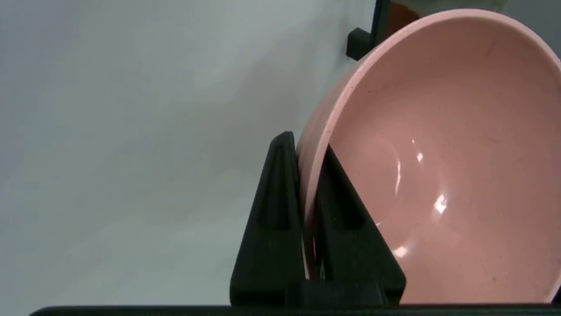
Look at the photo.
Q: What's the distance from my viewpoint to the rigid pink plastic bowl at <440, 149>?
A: 16.0 cm
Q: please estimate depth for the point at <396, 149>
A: 15.8 cm
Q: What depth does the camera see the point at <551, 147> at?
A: 13.0 cm
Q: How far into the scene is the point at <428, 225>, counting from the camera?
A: 16.3 cm
